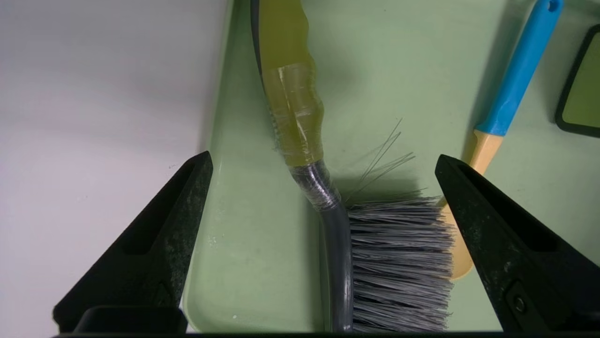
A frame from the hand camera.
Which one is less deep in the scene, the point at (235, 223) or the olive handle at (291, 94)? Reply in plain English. Between the point at (235, 223) and the olive handle at (291, 94), the one closer to the camera is the olive handle at (291, 94).
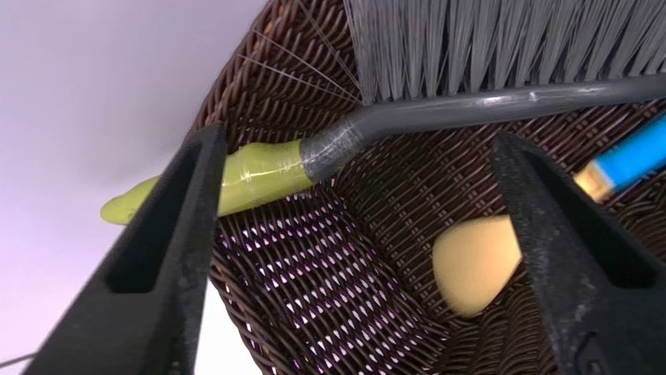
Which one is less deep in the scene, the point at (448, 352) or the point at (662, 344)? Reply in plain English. Between the point at (448, 352) and the point at (662, 344), the one closer to the camera is the point at (662, 344).
